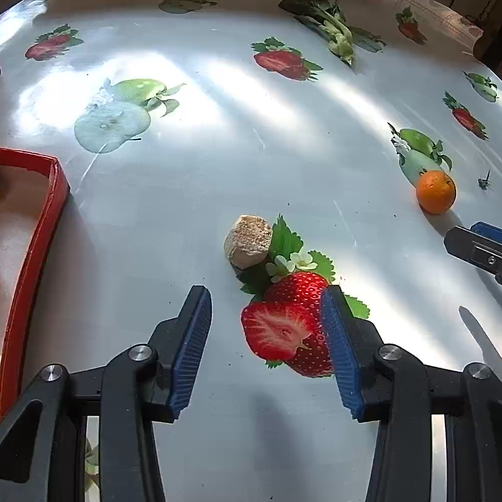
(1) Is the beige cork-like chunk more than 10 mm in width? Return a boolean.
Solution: true
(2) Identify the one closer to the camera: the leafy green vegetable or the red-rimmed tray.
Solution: red-rimmed tray
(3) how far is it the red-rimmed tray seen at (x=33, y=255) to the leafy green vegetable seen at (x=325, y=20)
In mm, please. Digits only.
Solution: 426
